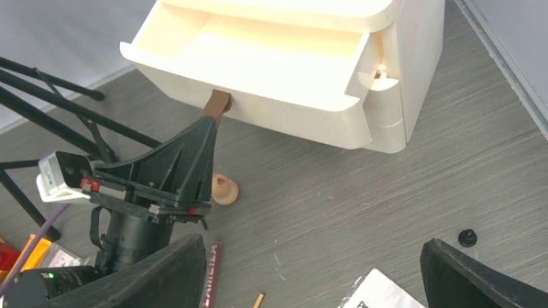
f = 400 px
If we only count the gripper's forward direction, how far is the small tan knob at x=223, y=184 from the fingertips?

About 280mm

what sideways move puts the gripper in line with the small tan knob at x=223, y=184?

Left 127mm

